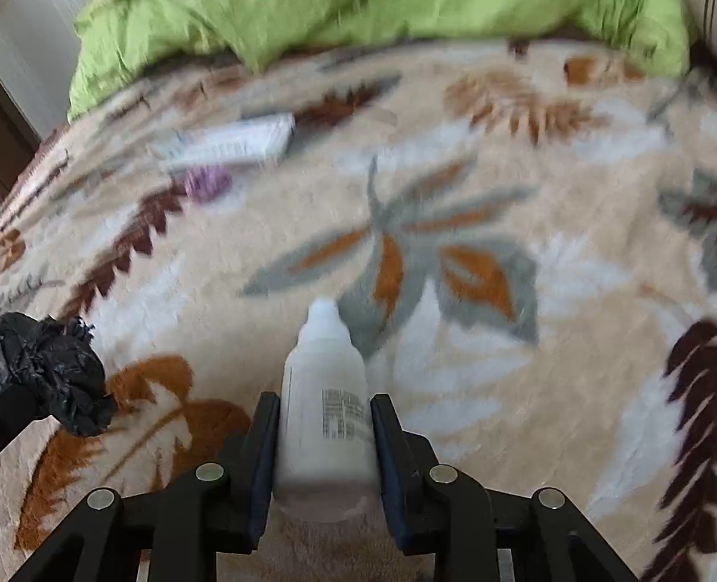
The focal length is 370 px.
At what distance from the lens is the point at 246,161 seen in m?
0.250

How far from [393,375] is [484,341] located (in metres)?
0.043

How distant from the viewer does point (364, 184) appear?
230 millimetres

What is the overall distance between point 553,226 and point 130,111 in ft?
1.786

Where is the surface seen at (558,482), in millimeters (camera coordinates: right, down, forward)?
(79, 71, 111)

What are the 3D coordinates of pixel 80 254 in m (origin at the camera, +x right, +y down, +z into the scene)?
(-0.233, -0.034, 0.244)

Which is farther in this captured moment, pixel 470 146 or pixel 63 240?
pixel 63 240

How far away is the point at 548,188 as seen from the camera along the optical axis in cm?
20.2

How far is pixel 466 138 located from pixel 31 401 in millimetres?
300

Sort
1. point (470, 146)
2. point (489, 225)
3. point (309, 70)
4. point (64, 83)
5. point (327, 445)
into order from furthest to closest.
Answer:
point (64, 83), point (309, 70), point (470, 146), point (489, 225), point (327, 445)

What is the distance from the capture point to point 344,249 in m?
0.201

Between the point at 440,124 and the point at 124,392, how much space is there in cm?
28.1

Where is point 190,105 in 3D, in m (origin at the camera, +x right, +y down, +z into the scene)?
(-0.199, -0.231, 0.374)

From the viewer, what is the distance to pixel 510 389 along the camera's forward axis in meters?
0.139

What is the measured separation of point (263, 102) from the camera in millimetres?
328

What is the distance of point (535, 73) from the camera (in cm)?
30.1

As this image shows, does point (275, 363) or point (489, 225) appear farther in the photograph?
point (489, 225)

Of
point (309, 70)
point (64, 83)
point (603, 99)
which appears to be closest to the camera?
point (603, 99)

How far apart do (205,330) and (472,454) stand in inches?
5.67

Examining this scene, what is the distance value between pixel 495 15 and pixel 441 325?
43.3 centimetres

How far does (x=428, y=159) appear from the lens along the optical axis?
23.4cm

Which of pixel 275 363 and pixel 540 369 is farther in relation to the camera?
pixel 275 363

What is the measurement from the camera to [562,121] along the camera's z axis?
24.3 cm
